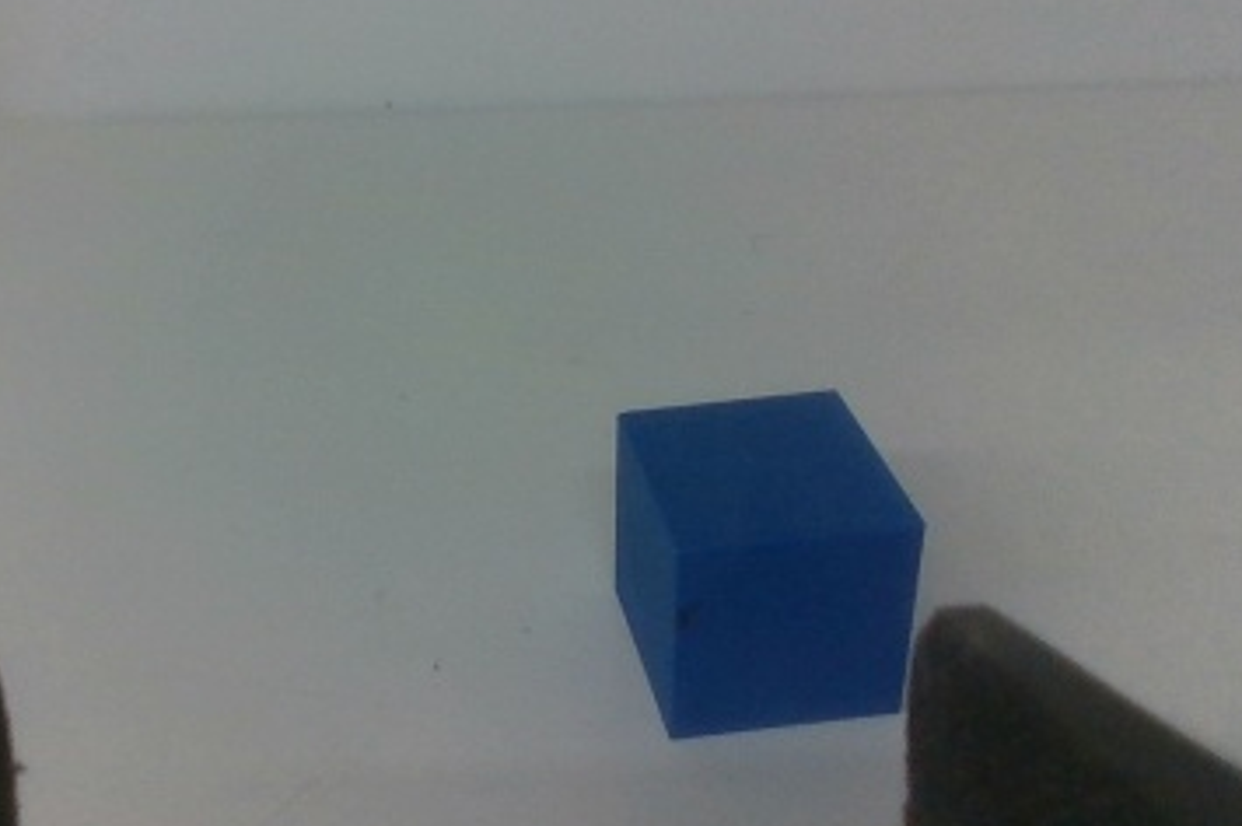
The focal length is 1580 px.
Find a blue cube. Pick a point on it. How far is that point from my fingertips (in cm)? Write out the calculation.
Where the fingertips would meet: at (486, 723), depth ~ 11.9 cm
Blue cube: at (764, 516), depth ~ 31.4 cm
Ahead = object depth - fingertip depth = 31.4 - 11.9 = 19.5 cm
Right of the fingertips ~ 6.1 cm
Down from the fingertips ~ 0.6 cm
Total distance = sqrt(ahead**2 + right**2 + down**2) = sqrt(19.5**2 + 6.1**2 + 0.6**2) = 20.4 cm
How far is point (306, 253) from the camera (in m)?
0.54
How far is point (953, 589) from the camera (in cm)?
37.2
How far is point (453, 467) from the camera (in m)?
0.43
